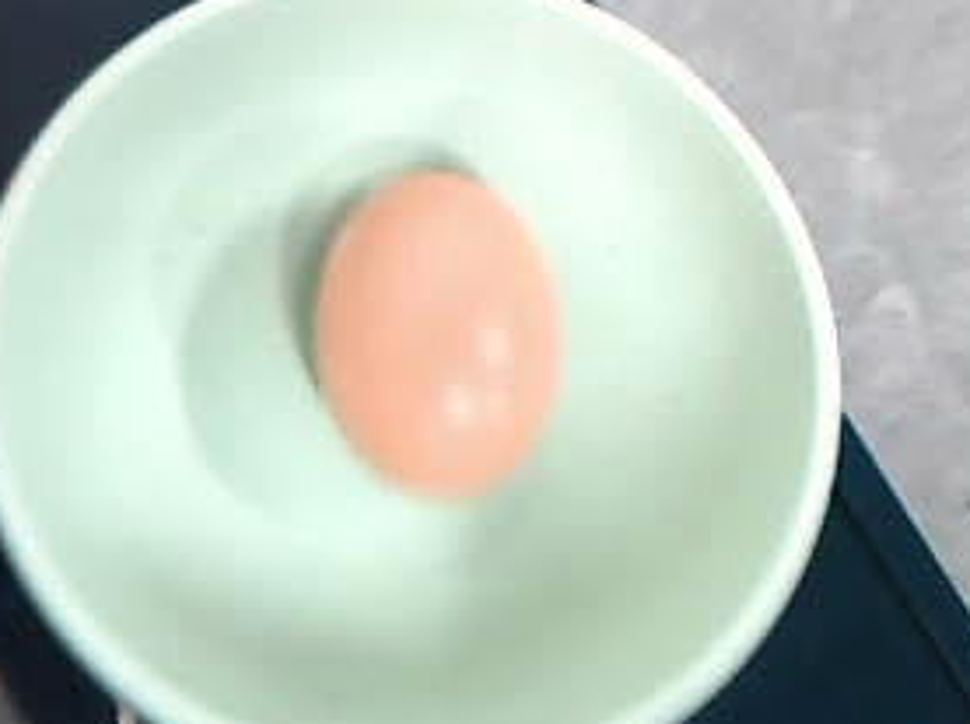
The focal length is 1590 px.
1. Quick check: width of the pale egg? Tell me briefly.
Close to 4.6 cm.
